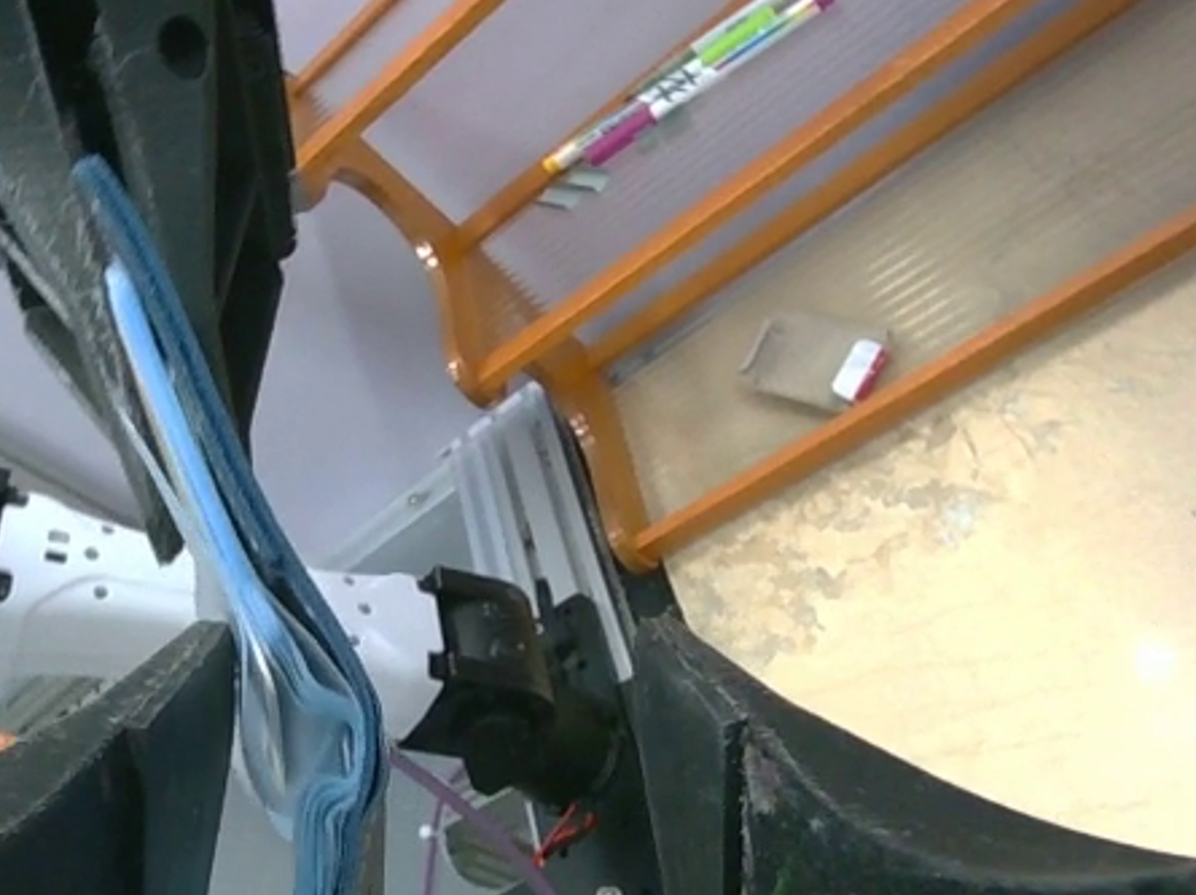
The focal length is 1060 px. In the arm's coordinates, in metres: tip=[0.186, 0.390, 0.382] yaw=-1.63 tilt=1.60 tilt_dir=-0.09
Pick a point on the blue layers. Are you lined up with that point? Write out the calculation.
Blue layers: at (253, 571)
Spot straight below the gripper: (434, 636)
Gap right in the picture ≈ 0.009 m (as if seen from straight overhead; perspective puts the point's pixel left of the landing spot)
Gap up in the picture ≈ -0.015 m (as if seen from straight overhead; perspective puts the point's pixel above the landing spot)
Picture right, in the arm's axes = (cos(yaw), sin(yaw)) = (cos(-1.63), sin(-1.63)) = (-0.059, -0.998)
Picture up, in the arm's axes = (-sin(yaw), cos(yaw)) = (0.998, -0.059)
Move = gap right × picture right + gap up × picture up = 0.009 × (-0.059, -0.998) + (-0.015) × (0.998, -0.059) = (-0.016, -0.008) m
Target = tip + move = (0.186, 0.390) + (-0.016, -0.008) = (0.170, 0.382) m
Distance to move = √((-0.016)² + (-0.008)²) = 0.018 m
Lined up (within 0.02 m)? 0.018 < 0.02, so yes
